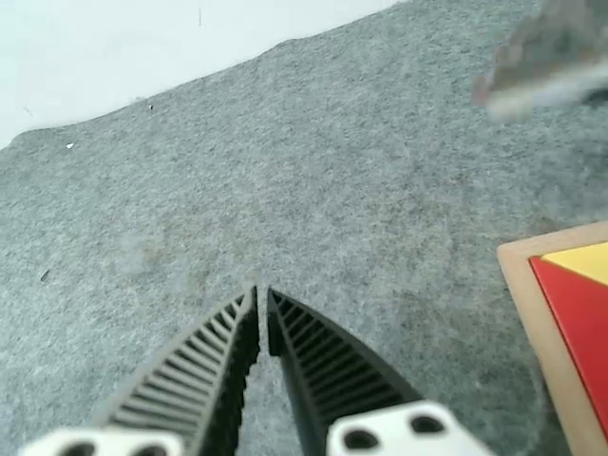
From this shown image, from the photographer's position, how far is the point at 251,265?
9.43 inches

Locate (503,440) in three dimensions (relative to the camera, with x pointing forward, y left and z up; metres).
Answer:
(0.162, -0.078, -0.081)

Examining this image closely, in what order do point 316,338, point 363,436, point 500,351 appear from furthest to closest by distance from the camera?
point 500,351, point 316,338, point 363,436

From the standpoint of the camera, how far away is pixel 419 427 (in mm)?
75

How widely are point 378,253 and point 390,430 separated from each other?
151mm

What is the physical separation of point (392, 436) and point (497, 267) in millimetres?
149

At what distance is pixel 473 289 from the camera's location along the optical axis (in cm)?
19.6

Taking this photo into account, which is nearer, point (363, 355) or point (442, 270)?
point (363, 355)

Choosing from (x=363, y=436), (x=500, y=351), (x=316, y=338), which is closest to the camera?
(x=363, y=436)

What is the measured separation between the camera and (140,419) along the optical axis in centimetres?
7.9

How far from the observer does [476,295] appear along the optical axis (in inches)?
7.64

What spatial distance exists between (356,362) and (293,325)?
0.023 m

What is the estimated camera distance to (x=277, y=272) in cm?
23.1

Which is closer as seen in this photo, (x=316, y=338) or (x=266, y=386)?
(x=316, y=338)

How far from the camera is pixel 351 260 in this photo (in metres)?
0.222

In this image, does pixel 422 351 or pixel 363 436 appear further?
pixel 422 351

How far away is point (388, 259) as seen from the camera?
216 millimetres

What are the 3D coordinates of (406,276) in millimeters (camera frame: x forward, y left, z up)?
(208, -53, -25)

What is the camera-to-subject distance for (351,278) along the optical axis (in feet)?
0.708

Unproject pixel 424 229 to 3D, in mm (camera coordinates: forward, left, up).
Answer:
(219, -65, -3)

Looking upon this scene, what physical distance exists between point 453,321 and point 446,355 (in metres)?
0.016

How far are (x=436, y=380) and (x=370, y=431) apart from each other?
121 mm

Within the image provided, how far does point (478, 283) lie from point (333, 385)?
0.432 ft
